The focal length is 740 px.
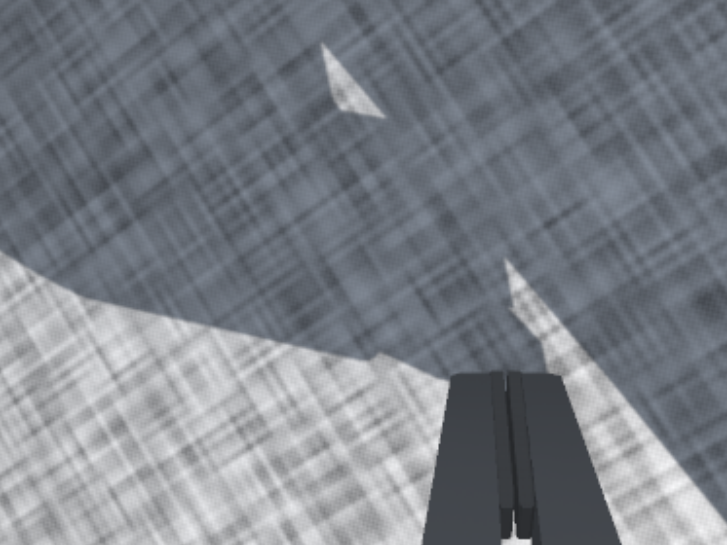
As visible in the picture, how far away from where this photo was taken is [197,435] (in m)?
0.15

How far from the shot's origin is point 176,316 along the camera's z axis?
155 millimetres

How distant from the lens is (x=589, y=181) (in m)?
0.13

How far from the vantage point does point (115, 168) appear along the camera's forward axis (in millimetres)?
157

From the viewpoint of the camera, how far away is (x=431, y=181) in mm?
136

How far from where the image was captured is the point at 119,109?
15.6 cm

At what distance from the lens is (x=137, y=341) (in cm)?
15.8

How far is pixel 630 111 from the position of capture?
12.4 cm
